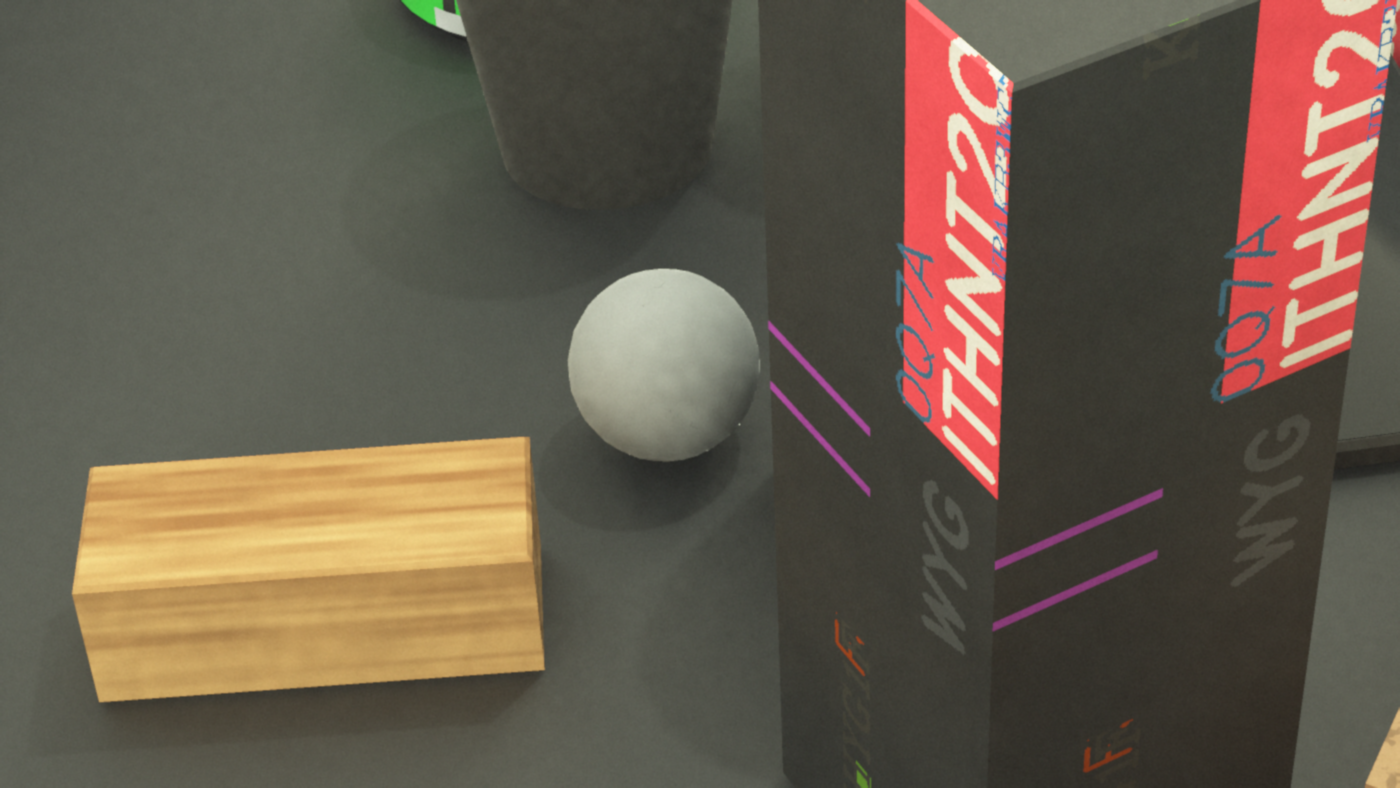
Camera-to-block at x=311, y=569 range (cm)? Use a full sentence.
In this image, the depth of the block at x=311, y=569 is roughly 59.4 centimeters.
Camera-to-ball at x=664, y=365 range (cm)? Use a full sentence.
In this image, the depth of the ball at x=664, y=365 is roughly 63.5 centimeters.
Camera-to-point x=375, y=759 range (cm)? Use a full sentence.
In this image, the depth of point x=375, y=759 is roughly 59.9 centimeters.
